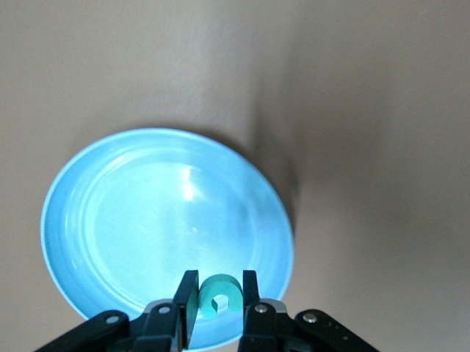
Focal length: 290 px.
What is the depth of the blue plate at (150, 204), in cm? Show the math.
Actual size: about 18.4 cm
Opposite edges: (41, 236), (281, 204)
Apparent size = sqrt((281 - 41)^2 + (236 - 204)^2) = 242 px
Depth = focal length * actual size / apparent size = 290 * 18.4 / 242 = 22.0 cm
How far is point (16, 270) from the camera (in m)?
0.258
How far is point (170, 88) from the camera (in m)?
0.206
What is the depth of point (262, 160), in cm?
21.9
